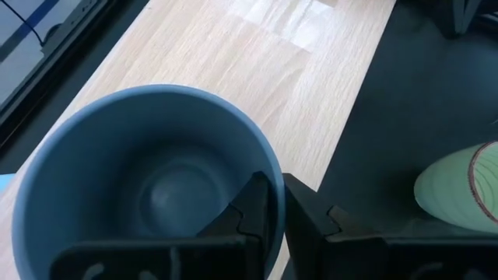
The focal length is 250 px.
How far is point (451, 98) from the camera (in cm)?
35.0
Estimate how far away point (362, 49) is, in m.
0.21
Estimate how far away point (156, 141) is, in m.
0.13
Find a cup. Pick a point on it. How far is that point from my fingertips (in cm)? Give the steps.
Where the fingertips would meet: at (274, 186), depth ≈ 11.0 cm
Cup: at (142, 166), depth ≈ 13.8 cm
Ahead = object depth - fingertip depth = 13.8 - 11.0 = 2.8 cm
Right of the fingertips ≈ -7.0 cm
Down from the fingertips ≈ -0.6 cm
Straight-line distance = √(ahead² + right² + down²) = √(2.8² + (-7.0)² + (-0.6)²) = 7.6 cm
